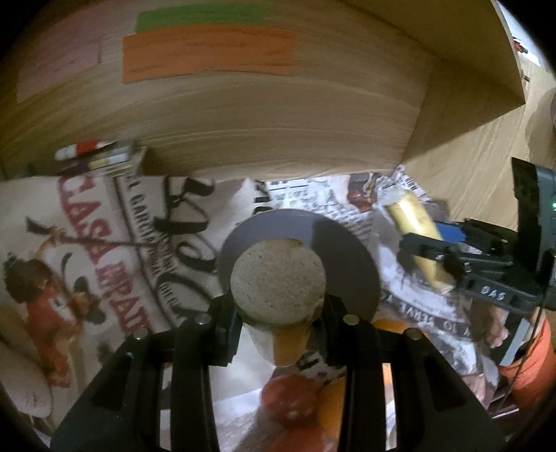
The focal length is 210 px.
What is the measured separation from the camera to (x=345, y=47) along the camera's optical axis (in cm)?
21.4

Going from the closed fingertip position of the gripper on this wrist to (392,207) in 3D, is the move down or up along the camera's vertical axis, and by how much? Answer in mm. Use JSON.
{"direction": "up", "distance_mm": 49}

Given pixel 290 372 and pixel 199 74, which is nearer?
pixel 290 372

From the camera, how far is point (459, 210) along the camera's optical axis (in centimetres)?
30.8

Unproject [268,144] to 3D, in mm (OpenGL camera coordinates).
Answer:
(-14, 115, -294)

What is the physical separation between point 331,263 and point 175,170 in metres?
0.24

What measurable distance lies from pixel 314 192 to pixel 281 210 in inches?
3.91

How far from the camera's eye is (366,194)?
42.4 cm

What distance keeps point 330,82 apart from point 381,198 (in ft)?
0.88

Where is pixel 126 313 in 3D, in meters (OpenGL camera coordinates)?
(-0.166, -0.098, -0.175)

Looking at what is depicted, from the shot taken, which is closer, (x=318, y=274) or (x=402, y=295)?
(x=318, y=274)

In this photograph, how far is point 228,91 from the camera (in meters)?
0.22

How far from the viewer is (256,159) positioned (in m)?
0.30

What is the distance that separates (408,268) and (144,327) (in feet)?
1.18

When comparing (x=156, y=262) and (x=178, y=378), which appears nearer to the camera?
(x=178, y=378)

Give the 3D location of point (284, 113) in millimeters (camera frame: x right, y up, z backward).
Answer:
(9, 153, -269)

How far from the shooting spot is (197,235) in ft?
0.82

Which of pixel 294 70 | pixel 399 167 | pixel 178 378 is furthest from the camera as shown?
pixel 399 167

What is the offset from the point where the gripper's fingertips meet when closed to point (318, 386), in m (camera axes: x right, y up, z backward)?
(0.034, -0.101, -0.009)

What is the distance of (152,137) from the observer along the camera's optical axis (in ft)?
0.71

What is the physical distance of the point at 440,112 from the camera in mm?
293

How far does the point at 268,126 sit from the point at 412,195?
205 mm

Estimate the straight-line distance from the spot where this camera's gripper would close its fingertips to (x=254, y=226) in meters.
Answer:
0.15

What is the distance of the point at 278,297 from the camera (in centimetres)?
8.1

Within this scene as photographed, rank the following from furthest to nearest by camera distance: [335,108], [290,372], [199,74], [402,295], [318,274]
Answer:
[335,108] > [402,295] > [199,74] > [290,372] > [318,274]

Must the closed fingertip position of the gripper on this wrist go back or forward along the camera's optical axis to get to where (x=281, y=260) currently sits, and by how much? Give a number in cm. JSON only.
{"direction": "back", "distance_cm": 4.1}
